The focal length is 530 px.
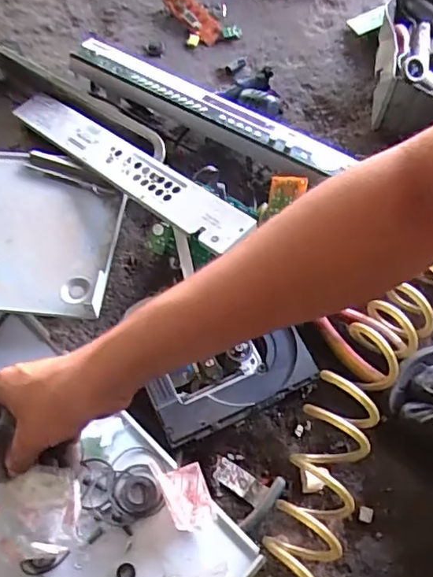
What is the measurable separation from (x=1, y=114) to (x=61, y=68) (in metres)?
0.12

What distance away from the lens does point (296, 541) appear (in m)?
0.52

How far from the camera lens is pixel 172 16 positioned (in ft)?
2.84

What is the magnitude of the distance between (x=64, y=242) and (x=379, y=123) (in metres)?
0.44

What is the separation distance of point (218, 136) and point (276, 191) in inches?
5.71

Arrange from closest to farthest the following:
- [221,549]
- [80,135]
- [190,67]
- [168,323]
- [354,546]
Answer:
1. [168,323]
2. [221,549]
3. [354,546]
4. [80,135]
5. [190,67]

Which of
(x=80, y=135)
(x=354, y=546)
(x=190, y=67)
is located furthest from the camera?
(x=190, y=67)

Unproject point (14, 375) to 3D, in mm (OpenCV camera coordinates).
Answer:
(-161, 69, 416)

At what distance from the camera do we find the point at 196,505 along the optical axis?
493mm

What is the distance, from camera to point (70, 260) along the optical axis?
0.60 metres

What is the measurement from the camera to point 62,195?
65.1 centimetres

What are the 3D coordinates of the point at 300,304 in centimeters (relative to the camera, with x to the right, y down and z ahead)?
(6.3, 1.2, 40.4)

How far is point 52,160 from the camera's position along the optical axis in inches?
26.54

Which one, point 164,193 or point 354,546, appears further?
point 164,193

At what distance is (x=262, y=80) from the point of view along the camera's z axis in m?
0.77

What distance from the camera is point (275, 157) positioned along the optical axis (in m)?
0.69

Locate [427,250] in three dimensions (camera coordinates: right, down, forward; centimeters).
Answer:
(14.9, -2.6, 38.3)

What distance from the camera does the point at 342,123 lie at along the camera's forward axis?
30.92 inches

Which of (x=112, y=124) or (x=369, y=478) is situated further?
(x=112, y=124)

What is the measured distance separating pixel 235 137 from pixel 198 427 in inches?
14.89

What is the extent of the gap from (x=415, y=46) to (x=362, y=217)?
53.7 cm

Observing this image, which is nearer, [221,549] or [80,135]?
[221,549]

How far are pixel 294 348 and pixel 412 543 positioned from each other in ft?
0.74
